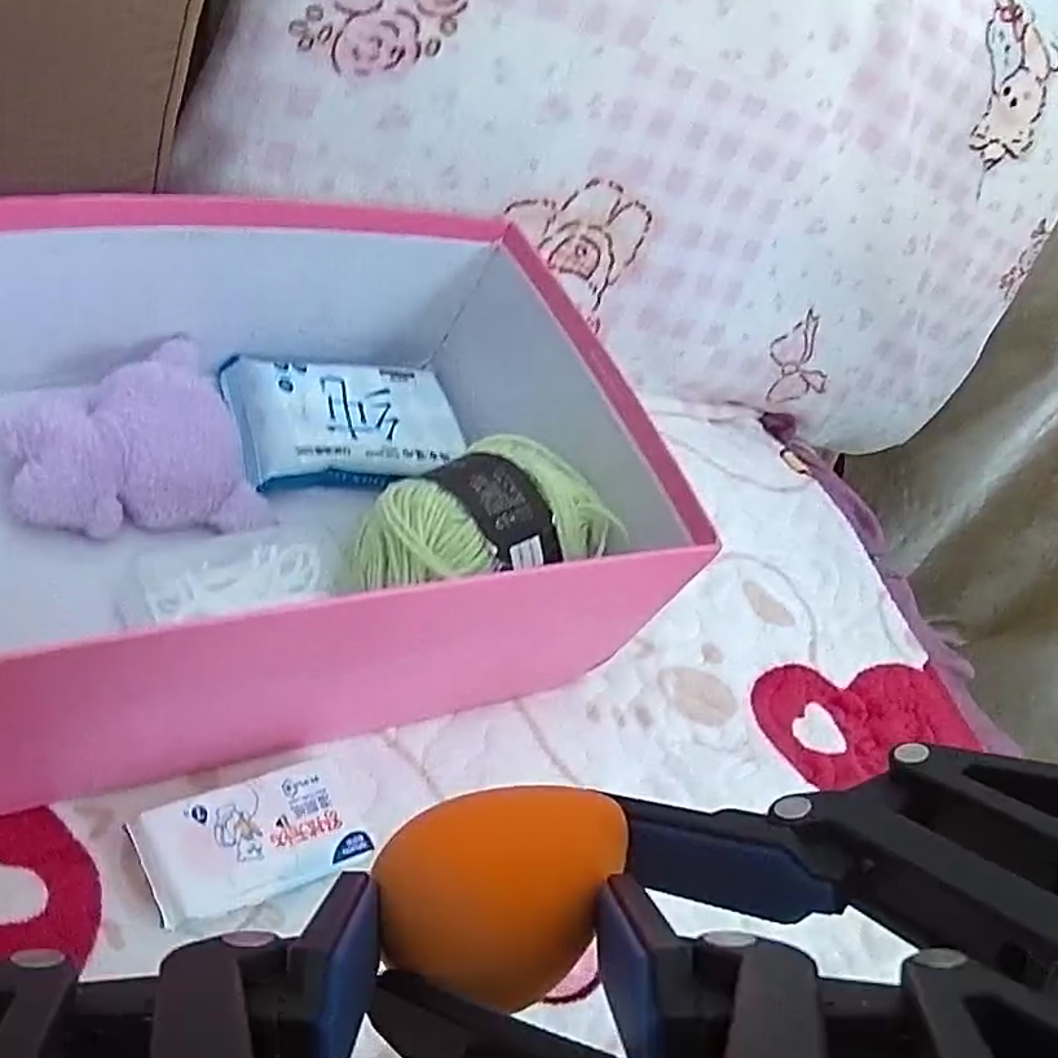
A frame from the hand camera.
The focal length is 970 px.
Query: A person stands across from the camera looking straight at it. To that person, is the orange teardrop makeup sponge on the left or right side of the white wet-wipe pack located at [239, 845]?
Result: left
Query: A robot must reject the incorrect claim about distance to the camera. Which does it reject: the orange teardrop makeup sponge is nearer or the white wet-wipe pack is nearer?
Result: the white wet-wipe pack is nearer
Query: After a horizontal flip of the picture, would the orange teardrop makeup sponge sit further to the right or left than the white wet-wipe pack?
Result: left
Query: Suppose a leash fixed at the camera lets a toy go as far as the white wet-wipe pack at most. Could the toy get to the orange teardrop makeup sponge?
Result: yes
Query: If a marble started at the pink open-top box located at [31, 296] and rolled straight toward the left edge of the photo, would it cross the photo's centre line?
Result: no
